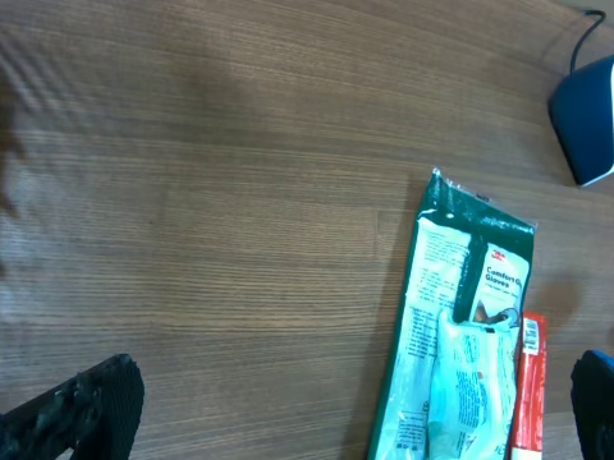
When laying out callouts, which side of the barcode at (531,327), right or left, is farther from the gripper?
right
To drop the barcode out of the shot soonest, which way should the camera pan, left or right?
left
